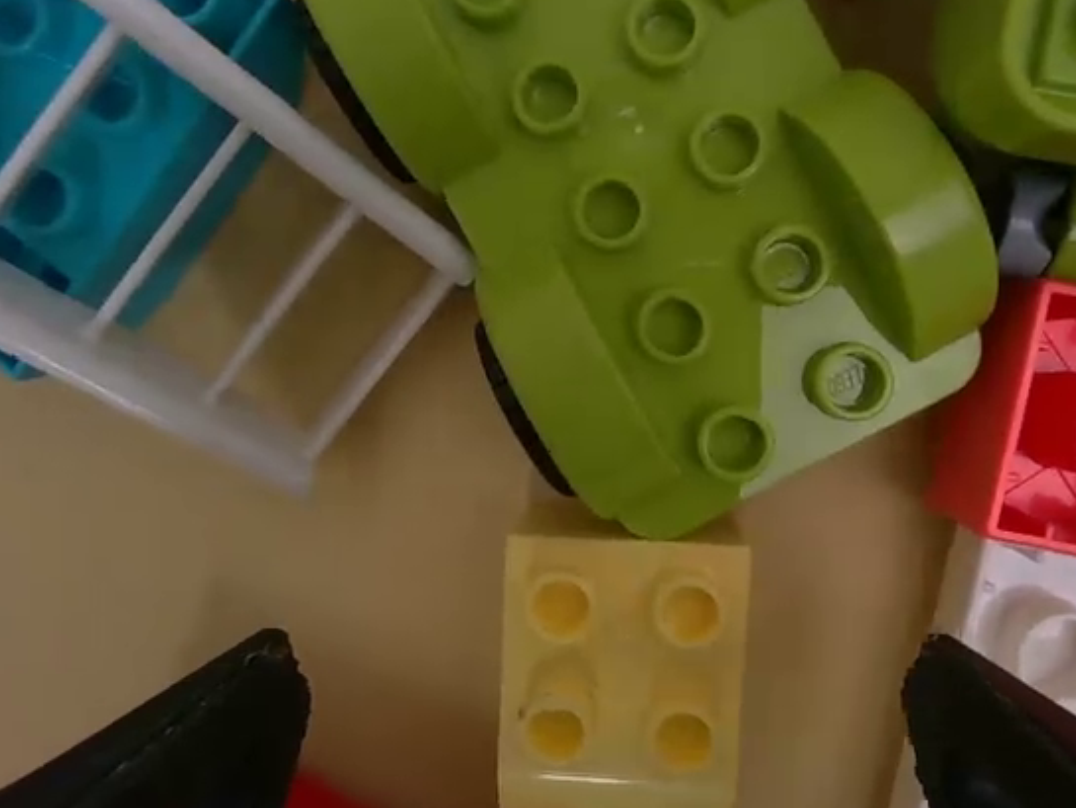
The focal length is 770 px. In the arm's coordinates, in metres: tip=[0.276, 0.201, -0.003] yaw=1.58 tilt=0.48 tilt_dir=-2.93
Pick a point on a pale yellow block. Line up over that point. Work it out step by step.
Pale yellow block: pixel (622, 680)
Going straight down, the gripper lands at: (607, 655)
Offset right in the picture ≈ 0.002 m
Offset up in the picture ≈ -0.003 m
Picture right, in the arm's axes = (cos(yaw), sin(yaw)) = (cos(1.58), sin(1.58)) = (-0.009, 1.000)
Picture up, in the arm's axes = (-sin(yaw), cos(yaw)) = (-1.000, -0.009)
Move = offset right * picture right + offset up * picture up = 0.002 * (-0.009, 1.000) + (-0.003) * (-1.000, -0.009) = (0.003, 0.002) m
Goal = tip + move = (0.276, 0.201) + (0.003, 0.002) = (0.279, 0.203) m
Distance to move = sqrt(0.003^2 + 0.002^2) = 0.004 m
Lined up to begin with (within 0.02 m)? 0.004 < 0.02, so yes
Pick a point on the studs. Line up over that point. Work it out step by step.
Studs: pixel (686, 611)
Going straight down, the gripper lands at: (607, 655)
Offset right in the picture ≈ 0.010 m
Offset up in the picture ≈ 0.006 m
Picture right, in the arm's axes = (cos(yaw), sin(yaw)) = (cos(1.58), sin(1.58)) = (-0.009, 1.000)
Picture up, in the arm's axes = (-sin(yaw), cos(yaw)) = (-1.000, -0.009)
Move = offset right * picture right + offset up * picture up = 0.010 * (-0.009, 1.000) + 0.006 * (-1.000, -0.009) = (-0.006, 0.010) m
Goal = tip + move = (0.276, 0.201) + (-0.006, 0.010) = (0.270, 0.211) m
Distance to move = sqrt((-0.006)^2 + 0.010^2) = 0.012 m
Lined up to begin with (within 0.02 m)? 0.012 < 0.02, so yes
